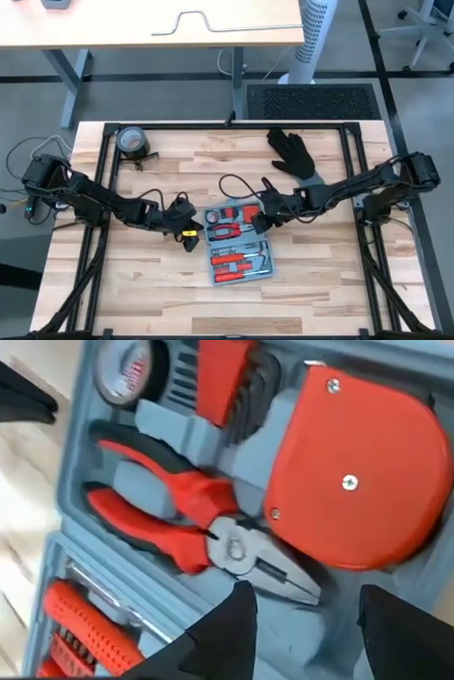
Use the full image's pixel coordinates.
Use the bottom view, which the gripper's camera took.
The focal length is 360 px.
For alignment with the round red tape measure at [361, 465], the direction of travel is right.
